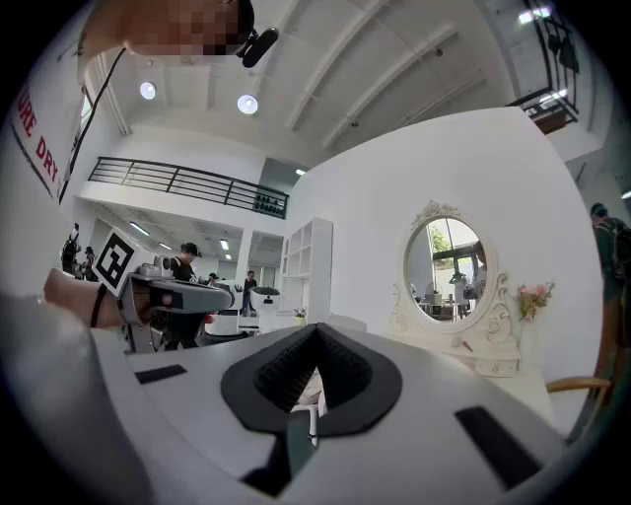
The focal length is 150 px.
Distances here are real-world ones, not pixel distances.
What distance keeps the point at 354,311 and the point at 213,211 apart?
141.07 inches

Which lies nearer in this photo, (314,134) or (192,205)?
(192,205)

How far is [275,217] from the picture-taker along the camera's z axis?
3726 mm

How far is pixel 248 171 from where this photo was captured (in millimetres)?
3875

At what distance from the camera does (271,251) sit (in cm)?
493.3

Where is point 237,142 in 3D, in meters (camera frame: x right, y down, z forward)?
(-2.522, -3.432, 3.766)

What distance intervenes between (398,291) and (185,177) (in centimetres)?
481.2

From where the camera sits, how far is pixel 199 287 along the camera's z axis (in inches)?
5.95

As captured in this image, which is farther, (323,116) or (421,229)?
(323,116)

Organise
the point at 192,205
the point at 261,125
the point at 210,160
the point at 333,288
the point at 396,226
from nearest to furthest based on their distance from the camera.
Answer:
the point at 396,226 < the point at 333,288 < the point at 192,205 < the point at 210,160 < the point at 261,125

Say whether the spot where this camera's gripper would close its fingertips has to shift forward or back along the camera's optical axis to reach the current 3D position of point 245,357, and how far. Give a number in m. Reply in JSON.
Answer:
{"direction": "back", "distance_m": 0.052}

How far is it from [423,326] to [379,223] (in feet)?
2.600

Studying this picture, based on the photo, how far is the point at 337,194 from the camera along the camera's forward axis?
1794 mm

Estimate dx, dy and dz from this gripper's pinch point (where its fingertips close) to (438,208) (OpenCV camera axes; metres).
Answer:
(0.696, -0.295, 0.588)

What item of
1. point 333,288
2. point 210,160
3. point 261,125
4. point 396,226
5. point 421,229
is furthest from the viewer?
point 261,125

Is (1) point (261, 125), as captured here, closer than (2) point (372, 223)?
No

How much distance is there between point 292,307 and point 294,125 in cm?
541.8

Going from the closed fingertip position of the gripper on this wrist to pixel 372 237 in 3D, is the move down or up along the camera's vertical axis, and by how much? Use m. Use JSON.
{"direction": "up", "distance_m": 0.166}

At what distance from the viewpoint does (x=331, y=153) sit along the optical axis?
5.096 m

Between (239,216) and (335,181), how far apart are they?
2542 mm

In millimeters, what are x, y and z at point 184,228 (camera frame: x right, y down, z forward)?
(-3843, -663, 3482)

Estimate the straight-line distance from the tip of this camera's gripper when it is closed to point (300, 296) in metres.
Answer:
2.091

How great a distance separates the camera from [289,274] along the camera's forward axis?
2.038 meters

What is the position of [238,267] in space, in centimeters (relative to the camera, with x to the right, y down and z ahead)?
(-172.0, 36.4, 302.2)

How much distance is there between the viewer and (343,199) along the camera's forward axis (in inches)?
65.09

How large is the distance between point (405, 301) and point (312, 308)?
0.889 metres

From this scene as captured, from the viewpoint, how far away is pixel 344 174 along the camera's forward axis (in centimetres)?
174.8
